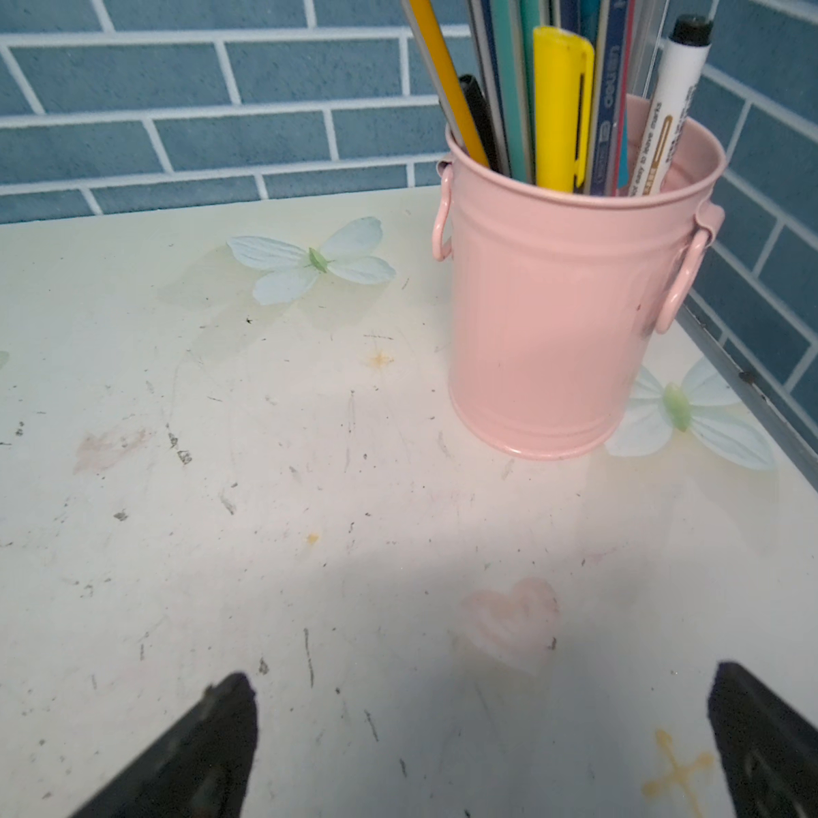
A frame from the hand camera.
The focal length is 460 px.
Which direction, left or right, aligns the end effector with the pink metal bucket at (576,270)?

right

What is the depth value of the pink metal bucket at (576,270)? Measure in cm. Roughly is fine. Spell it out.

fifteen centimetres

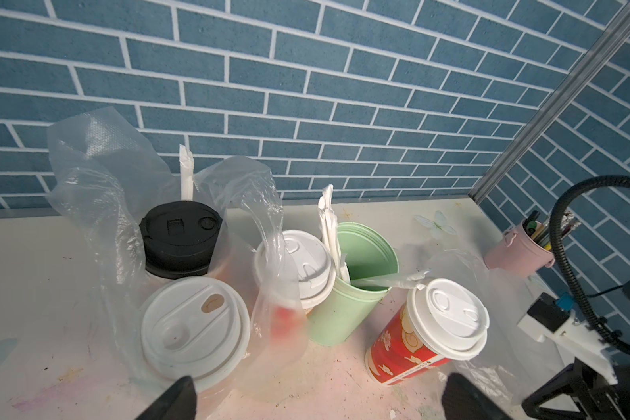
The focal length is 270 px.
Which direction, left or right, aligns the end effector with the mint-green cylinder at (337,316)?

right

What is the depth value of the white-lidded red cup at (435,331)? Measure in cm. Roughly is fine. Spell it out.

twenty-eight centimetres

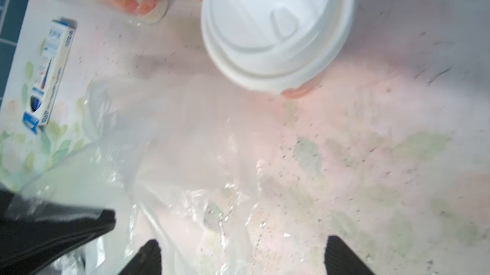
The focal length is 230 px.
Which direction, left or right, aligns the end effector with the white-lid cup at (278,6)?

right

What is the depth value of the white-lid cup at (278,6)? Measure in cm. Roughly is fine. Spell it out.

thirteen centimetres

